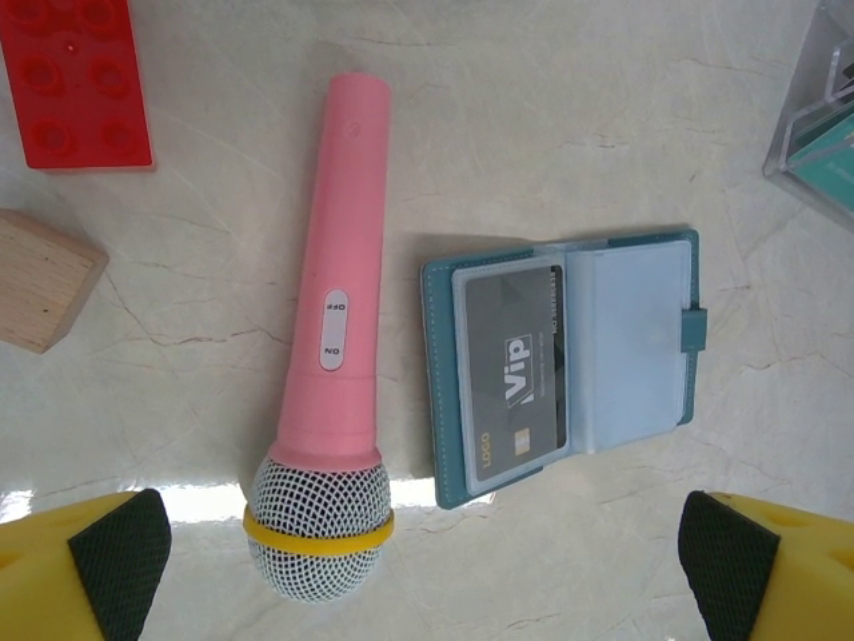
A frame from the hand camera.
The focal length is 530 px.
Question: If this image were rotated a full 360 degrees, on which side of the red studded brick at (74, 80) would the pink plastic toy microphone at (340, 387) be, left or right?
Answer: right

Question: Does hugging the right side of the frame give more or less clearance from the red studded brick at (74, 80) than hugging the left side?
Answer: more

Question: Suppose the pale wooden block at (40, 278) stays put and the pink plastic toy microphone at (340, 387) is blown away from it. Would the pink plastic toy microphone at (340, 387) drift to the right in the photo?
Answer: yes

